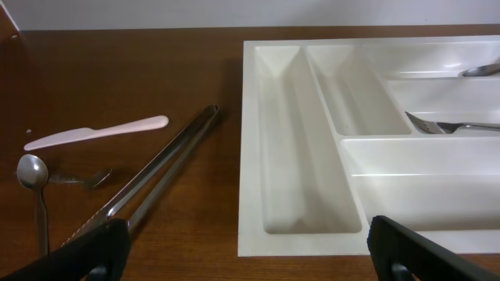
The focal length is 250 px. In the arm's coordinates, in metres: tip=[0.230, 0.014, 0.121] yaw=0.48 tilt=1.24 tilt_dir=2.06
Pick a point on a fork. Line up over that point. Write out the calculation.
Fork: pixel (430, 127)
Where the gripper would land: below the picture
Gap right in the picture ≈ 0.228 m
Gap up in the picture ≈ 0.200 m
Picture right, in the arm's axes = (cos(yaw), sin(yaw)) = (cos(0.48), sin(0.48)) = (0.887, 0.462)
Picture up, in the arm's axes = (-sin(yaw), cos(yaw)) = (-0.462, 0.887)
Move = gap right * picture right + gap up * picture up = 0.228 * (0.887, 0.462) + 0.200 * (-0.462, 0.887) = (0.110, 0.283) m
Goal = tip + move = (0.230, 0.014) + (0.110, 0.283) = (0.340, 0.297) m
Distance to move = sqrt(0.110^2 + 0.283^2) = 0.304 m
Already lined up (within 0.02 m)? 0.304 >= 0.02, so no
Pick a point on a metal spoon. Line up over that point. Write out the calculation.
Metal spoon: pixel (32, 168)
Where the gripper would land: below the picture
Gap right in the picture ≈ -0.234 m
Gap up in the picture ≈ 0.124 m
Picture right, in the arm's axes = (cos(yaw), sin(yaw)) = (cos(0.48), sin(0.48)) = (0.887, 0.462)
Picture up, in the arm's axes = (-sin(yaw), cos(yaw)) = (-0.462, 0.887)
Move = gap right * picture right + gap up * picture up = -0.234 * (0.887, 0.462) + 0.124 * (-0.462, 0.887) = (-0.265, 0.002) m
Goal = tip + move = (0.230, 0.014) + (-0.265, 0.002) = (-0.035, 0.016) m
Distance to move = sqrt((-0.265)^2 + 0.002^2) = 0.265 m
Already lined up (within 0.02 m)? 0.265 >= 0.02, so no
